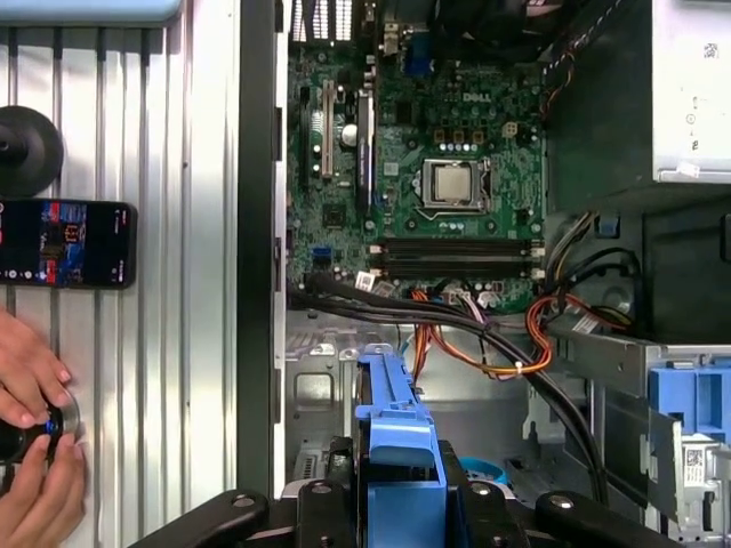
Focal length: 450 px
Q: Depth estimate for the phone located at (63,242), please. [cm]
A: I'd estimate 40.1 cm.
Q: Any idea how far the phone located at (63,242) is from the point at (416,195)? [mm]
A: ~321 mm
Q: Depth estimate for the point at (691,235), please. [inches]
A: Somewhere near 14.9 in.
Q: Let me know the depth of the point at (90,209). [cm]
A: Its depth is about 40.2 cm.
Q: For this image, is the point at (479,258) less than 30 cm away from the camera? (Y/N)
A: N
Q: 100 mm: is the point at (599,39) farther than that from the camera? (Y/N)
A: Y
